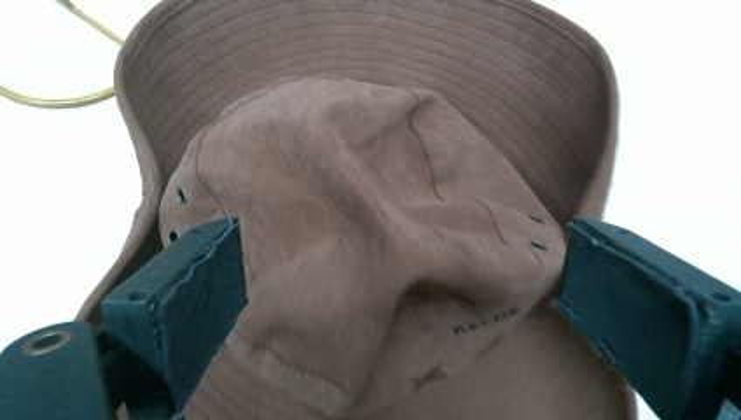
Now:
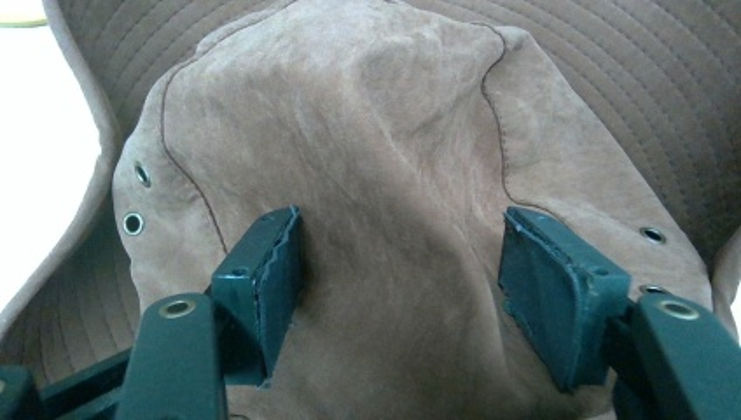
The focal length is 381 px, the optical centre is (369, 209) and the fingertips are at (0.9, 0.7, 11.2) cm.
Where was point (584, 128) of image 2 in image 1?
[487, 155]
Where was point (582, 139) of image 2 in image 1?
[487, 162]
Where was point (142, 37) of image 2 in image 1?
[170, 111]
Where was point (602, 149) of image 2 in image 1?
[501, 169]
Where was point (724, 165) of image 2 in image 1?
[583, 174]
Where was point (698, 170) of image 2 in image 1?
[570, 180]
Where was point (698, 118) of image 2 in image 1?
[563, 144]
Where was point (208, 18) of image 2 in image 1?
[217, 94]
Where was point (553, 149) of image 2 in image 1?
[466, 168]
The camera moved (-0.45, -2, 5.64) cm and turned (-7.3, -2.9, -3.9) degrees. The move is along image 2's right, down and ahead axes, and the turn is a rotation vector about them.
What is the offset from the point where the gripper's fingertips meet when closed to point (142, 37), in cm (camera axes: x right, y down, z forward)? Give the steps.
Same point in image 1: (170, 111)
Lens distortion: small
With the camera's turn undone = (170, 111) rotated by (7.3, 2.9, 3.9) degrees = (195, 47)
Parallax in x = 195 - 142 = 53 px
Pixels from centre = 195 - 369 = -174 px
Depth = (focal length * move right - pixels from centre * move ahead) / parallax = (381 * (-0.45) - (-174) * 5.64) / 53 = (-171.45 - (-981.36)) / 53 = 809.91 / 53 = 15.3 cm
Right of the camera = (x - centre x) * depth / focal length = (142 - 369) * 15.3 / 381 = -9.1 cm
Down from the camera = (y - centre y) * depth / focal length = (37 - 209) * 15.3 / 381 = -6.9 cm
From the fingertips = (right, down, depth) - fingertips = (-9.1, -6.9, 15.3) - (0.9, 0.7, 11.2) = (-10.0, -7.6, 4.1) cm
Would closing now pinch that exact spot? no
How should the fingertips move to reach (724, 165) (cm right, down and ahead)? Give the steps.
Same point in image 1: (583, 174)
Lens distortion: small
With the camera's turn undone = (583, 174) rotated by (7.3, 2.9, 3.9) degrees = (617, 139)
Parallax in x = 617 - 724 = -107 px
Pixels from centre = 617 - 369 = 248 px
Depth = (focal length * move right - pixels from centre * move ahead) / parallax = (381 * (-0.45) - 248 * 5.64) / (-107) = (-171.45 - 1398.72) / (-107) = -1570.17 / (-107) = 14.7 cm
Right of the camera = (x - centre x) * depth / focal length = (724 - 369) * 14.7 / 381 = 13.7 cm
Down from the camera = (y - centre y) * depth / focal length = (165 - 209) * 14.7 / 381 = -1.7 cm
From the fingertips = (right, down, depth) - fingertips = (13.7, -1.7, 14.7) - (0.9, 0.7, 11.2) = (12.8, -2.4, 3.5) cm
Would closing now pinch that exact spot? no
